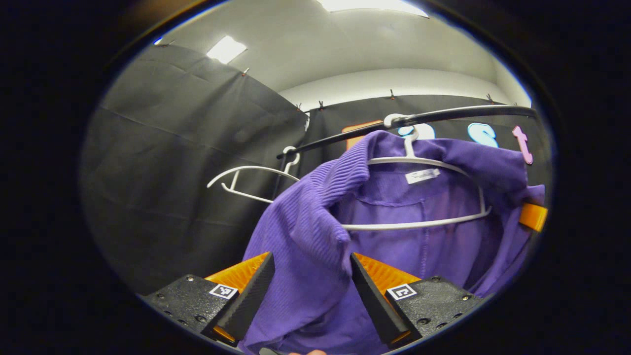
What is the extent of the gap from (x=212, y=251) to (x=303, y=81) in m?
2.742

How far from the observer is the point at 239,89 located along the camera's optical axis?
734 mm

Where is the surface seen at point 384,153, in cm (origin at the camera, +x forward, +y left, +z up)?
(19.8, -9.5, 4.0)

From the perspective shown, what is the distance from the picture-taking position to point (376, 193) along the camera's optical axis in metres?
0.195

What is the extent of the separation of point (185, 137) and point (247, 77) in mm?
628

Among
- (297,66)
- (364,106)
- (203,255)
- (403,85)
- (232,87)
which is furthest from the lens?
(297,66)

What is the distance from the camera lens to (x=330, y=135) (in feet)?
3.329

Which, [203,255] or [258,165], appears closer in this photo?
[203,255]

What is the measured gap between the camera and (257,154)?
82.9 cm

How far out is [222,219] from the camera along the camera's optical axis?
0.622 meters

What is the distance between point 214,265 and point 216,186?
16.99 inches

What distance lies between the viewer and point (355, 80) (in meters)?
1.801

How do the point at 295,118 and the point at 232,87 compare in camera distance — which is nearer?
the point at 232,87

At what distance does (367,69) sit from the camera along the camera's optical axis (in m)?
1.749

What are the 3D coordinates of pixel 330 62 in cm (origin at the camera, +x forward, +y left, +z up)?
(168.4, -22.3, 194.8)

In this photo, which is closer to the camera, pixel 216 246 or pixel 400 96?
pixel 216 246

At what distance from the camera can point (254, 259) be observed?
4.77 inches

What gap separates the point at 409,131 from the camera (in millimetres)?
680

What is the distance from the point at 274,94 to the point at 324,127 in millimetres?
465

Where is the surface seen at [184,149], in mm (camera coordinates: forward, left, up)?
(509, 582, 154)

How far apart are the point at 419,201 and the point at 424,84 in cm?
209.3

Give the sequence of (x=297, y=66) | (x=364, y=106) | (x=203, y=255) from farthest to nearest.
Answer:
(x=297, y=66) → (x=364, y=106) → (x=203, y=255)

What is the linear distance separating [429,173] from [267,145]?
0.869 metres
